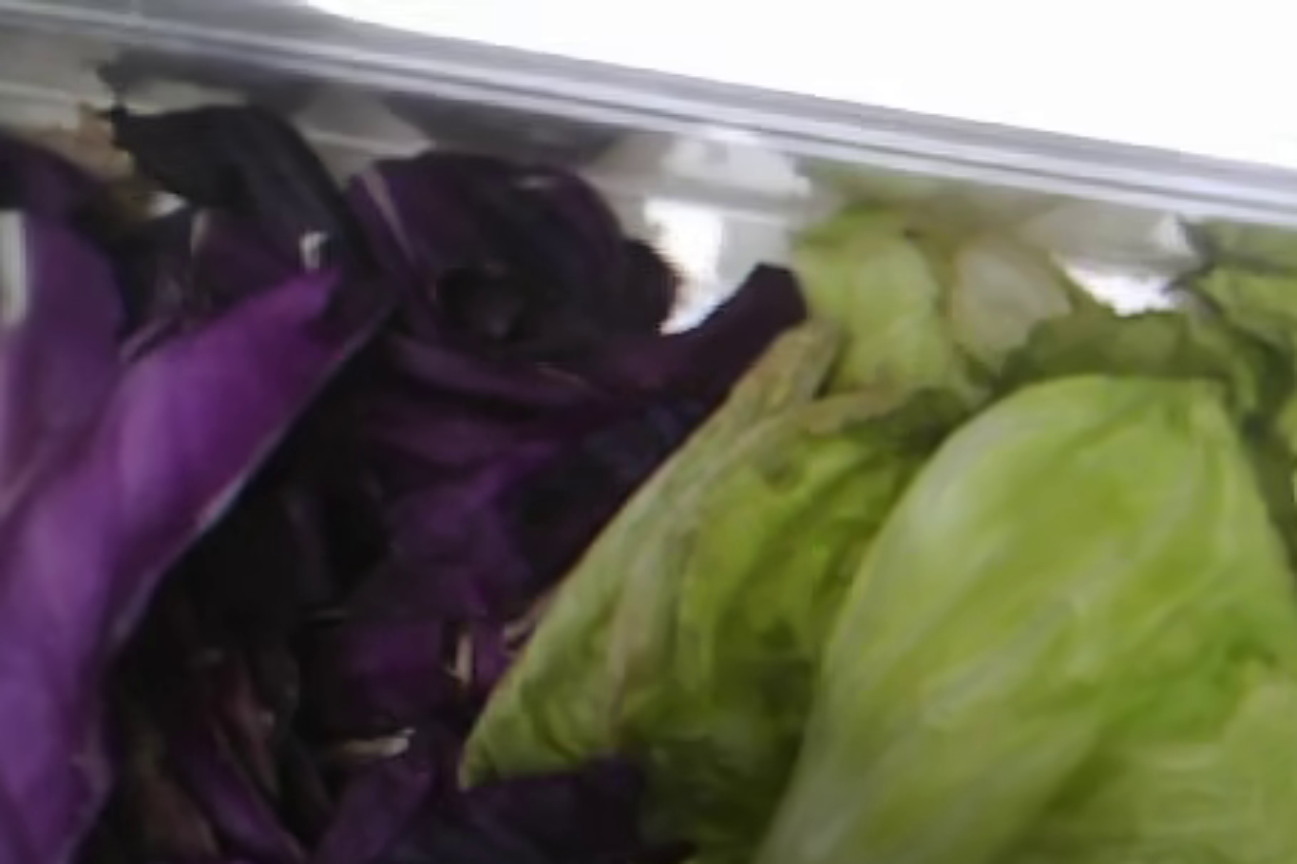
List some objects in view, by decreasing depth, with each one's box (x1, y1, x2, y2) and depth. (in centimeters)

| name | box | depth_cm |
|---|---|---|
| purple cabbage leaf | [348, 151, 676, 365] | 14.4 |
| green lettuce leaf | [792, 208, 1092, 408] | 14.2 |
| purple cabbage leaf | [108, 106, 365, 336] | 14.1 |
| green lettuce leaf | [465, 325, 944, 844] | 13.5 |
| green lettuce leaf | [1001, 302, 1263, 413] | 12.4 |

